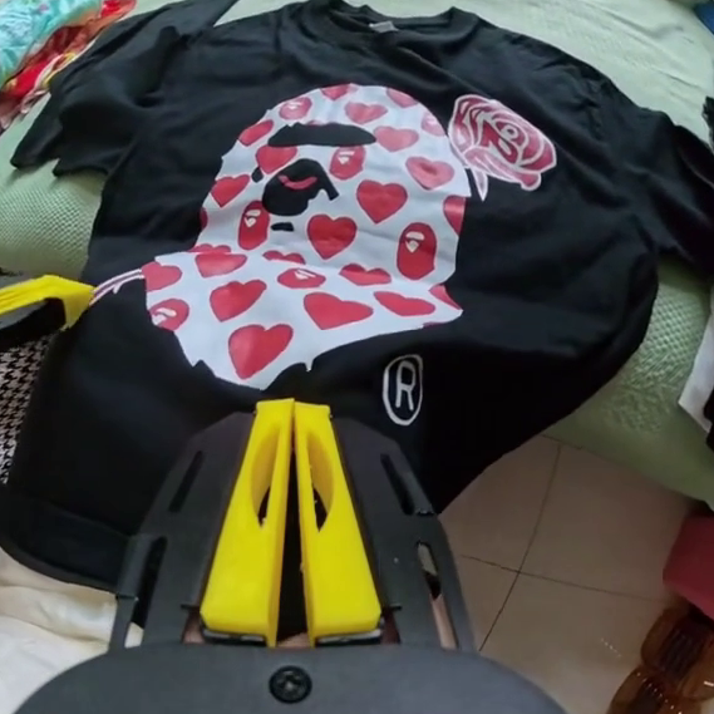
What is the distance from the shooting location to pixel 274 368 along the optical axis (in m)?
0.190

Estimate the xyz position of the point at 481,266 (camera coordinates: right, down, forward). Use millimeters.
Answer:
(97, -71, 265)

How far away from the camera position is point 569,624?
0.597 m

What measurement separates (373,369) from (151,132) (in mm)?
383

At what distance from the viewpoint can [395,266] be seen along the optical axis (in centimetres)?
27.6

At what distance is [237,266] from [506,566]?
769 millimetres

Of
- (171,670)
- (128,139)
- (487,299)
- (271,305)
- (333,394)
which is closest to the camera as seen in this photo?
(171,670)

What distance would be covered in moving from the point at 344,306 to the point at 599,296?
201 mm

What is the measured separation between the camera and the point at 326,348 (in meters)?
0.196

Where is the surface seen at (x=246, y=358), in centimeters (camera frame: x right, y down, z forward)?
(-6.3, 0.0, 19.5)

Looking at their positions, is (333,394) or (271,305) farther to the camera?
(271,305)

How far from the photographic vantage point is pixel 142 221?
30.8cm

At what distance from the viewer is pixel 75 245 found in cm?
33.8

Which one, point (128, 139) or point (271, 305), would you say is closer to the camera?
point (271, 305)

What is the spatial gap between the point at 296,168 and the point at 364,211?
0.078 meters

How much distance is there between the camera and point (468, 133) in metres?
0.293

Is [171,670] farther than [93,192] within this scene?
No

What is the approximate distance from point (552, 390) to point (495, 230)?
129 millimetres

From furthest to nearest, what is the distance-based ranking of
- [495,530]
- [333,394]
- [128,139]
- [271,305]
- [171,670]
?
1. [495,530]
2. [128,139]
3. [271,305]
4. [333,394]
5. [171,670]

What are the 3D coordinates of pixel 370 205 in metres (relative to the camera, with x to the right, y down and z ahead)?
(0.014, -0.124, 0.277)

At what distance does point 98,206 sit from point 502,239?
17.02 inches

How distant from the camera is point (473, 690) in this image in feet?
0.125

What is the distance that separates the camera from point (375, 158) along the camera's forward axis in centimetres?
28.7
